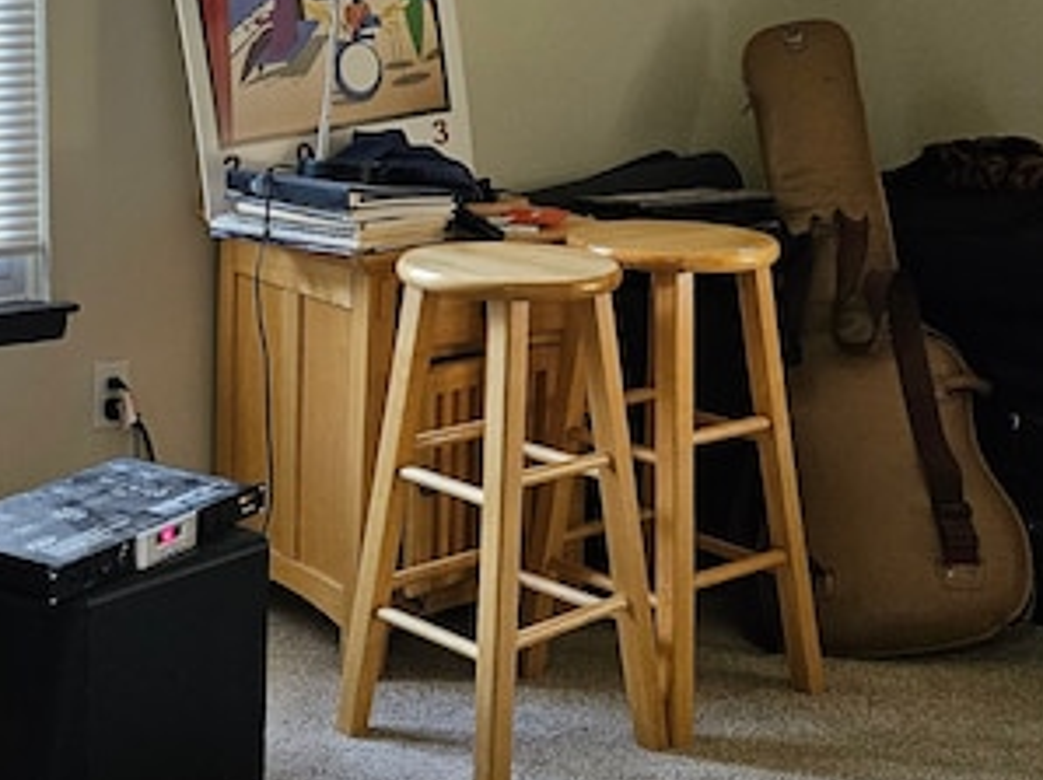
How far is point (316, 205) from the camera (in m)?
3.086
